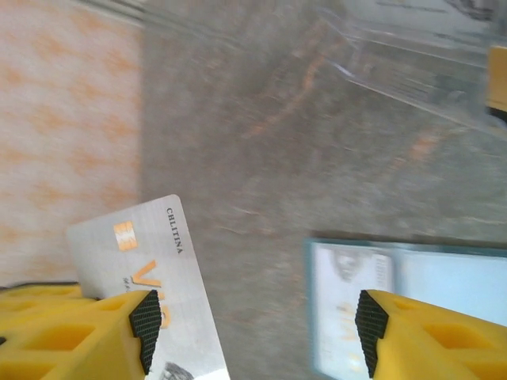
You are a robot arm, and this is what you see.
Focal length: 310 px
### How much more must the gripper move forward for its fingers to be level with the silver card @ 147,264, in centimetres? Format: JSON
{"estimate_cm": 2.8}

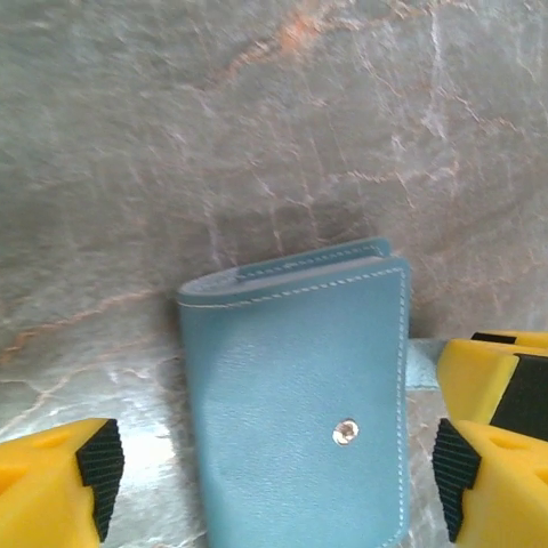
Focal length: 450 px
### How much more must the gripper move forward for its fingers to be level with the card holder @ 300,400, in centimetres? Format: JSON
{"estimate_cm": 3.1}

